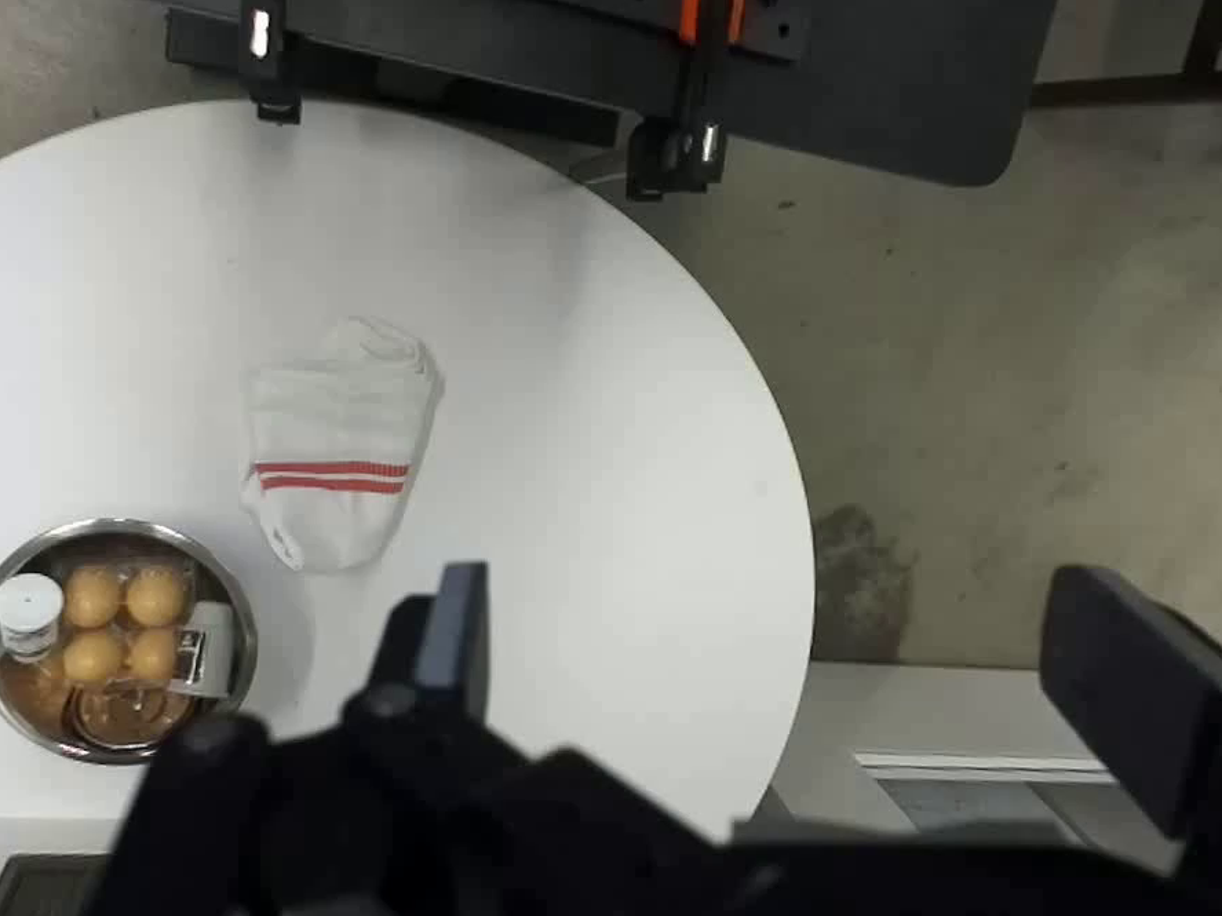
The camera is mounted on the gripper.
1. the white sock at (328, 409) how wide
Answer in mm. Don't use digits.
One hundred thirty-four millimetres.
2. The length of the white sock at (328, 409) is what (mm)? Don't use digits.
Two hundred three millimetres.
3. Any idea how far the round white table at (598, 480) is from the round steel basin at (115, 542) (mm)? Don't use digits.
Three hundred eighty-three millimetres.
